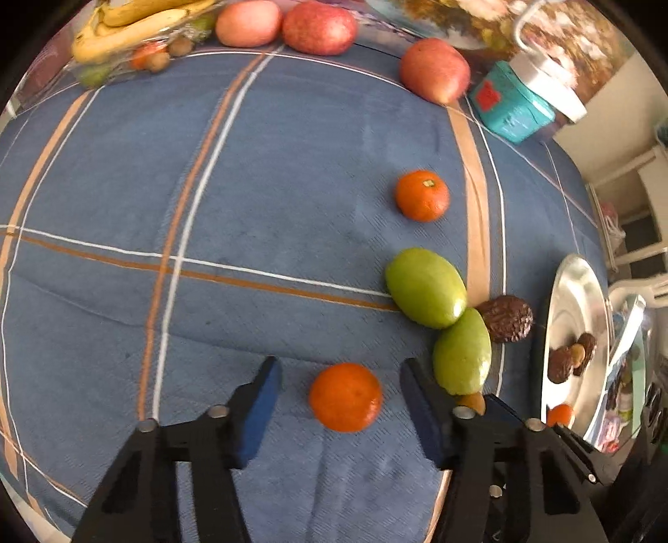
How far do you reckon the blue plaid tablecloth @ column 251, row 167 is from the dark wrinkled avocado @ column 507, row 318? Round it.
Just about 8 inches.
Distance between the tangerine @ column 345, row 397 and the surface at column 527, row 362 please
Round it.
Best guess: 7 inches.
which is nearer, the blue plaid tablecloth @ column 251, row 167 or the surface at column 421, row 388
The surface at column 421, row 388 is closer.
